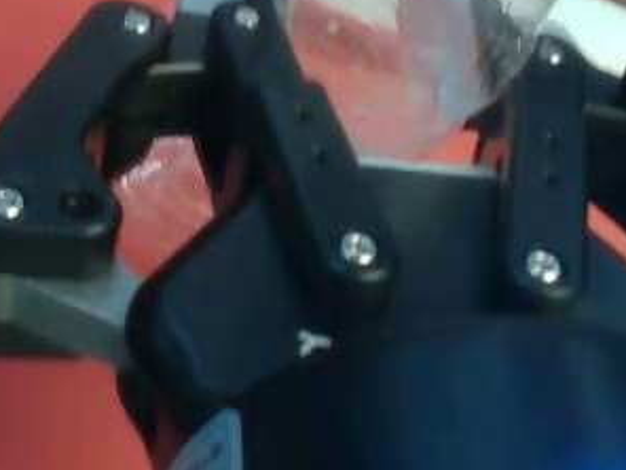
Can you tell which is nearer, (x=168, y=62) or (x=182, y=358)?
(x=182, y=358)

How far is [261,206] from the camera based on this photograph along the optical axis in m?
0.16

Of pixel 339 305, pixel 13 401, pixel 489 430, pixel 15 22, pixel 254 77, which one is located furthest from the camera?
pixel 15 22

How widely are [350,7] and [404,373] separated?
86 millimetres

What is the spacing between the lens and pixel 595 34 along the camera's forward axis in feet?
1.44

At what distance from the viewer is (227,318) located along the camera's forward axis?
0.14 m

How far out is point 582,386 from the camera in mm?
125

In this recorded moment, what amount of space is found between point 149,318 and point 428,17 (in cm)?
7.6

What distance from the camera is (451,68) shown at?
0.644ft

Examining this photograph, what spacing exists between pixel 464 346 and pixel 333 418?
15 mm

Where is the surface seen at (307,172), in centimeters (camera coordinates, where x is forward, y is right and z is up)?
(15.1, -0.1, 0.7)

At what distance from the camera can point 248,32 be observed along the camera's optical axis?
0.18 meters

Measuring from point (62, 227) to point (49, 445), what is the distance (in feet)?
0.69

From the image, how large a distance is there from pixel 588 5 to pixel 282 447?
346mm

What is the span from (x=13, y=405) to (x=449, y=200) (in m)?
0.21

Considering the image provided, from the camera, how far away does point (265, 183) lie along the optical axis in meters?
0.16

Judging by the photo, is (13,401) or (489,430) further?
(13,401)

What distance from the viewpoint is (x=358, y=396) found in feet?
0.41

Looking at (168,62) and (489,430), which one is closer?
(489,430)

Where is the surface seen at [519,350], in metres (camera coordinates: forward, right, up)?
(0.127, 0.020, -0.011)

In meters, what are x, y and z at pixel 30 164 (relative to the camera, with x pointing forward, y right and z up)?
(0.154, -0.034, 0.009)

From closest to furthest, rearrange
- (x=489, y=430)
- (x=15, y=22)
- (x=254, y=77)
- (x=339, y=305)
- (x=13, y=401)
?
(x=489, y=430), (x=339, y=305), (x=254, y=77), (x=13, y=401), (x=15, y=22)

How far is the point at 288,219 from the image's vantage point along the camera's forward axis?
0.493ft
